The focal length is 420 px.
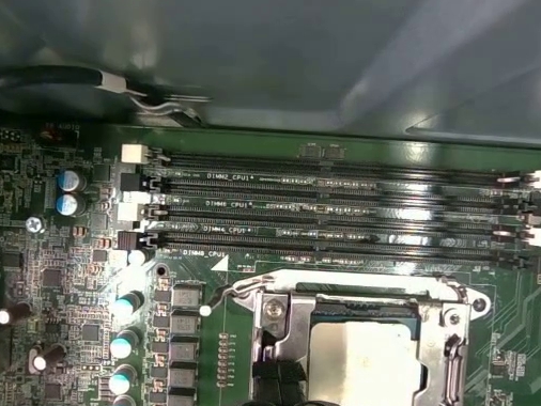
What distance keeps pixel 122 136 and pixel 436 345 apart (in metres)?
0.15

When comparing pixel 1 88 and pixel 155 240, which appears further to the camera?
pixel 155 240

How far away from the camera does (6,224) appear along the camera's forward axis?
0.531ft

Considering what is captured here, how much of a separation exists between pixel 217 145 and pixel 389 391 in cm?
11.7

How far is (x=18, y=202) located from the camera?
0.16m

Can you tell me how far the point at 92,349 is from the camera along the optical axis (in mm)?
164

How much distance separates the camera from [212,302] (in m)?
0.17

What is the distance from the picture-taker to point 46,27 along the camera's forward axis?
0.09m

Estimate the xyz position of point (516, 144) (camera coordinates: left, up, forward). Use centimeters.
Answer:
(-9.7, 2.3, 17.0)

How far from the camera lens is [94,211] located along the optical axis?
16.4 cm

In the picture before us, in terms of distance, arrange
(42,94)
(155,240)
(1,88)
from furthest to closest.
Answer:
(155,240) > (42,94) > (1,88)

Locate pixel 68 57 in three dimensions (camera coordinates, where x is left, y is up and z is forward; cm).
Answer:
(5.1, 3.7, 10.6)

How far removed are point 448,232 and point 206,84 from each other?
0.11 m

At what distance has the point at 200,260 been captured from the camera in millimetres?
166

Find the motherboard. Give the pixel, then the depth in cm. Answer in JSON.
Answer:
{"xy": [50, 265], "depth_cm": 16.3}

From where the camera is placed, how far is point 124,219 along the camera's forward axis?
0.15 meters

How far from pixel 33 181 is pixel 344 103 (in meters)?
0.12

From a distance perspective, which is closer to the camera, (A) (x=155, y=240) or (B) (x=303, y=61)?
(B) (x=303, y=61)
